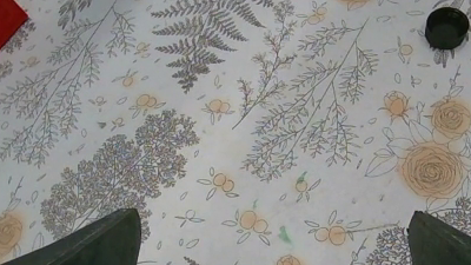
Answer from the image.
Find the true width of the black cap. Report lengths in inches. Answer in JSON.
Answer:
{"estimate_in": 1.2}
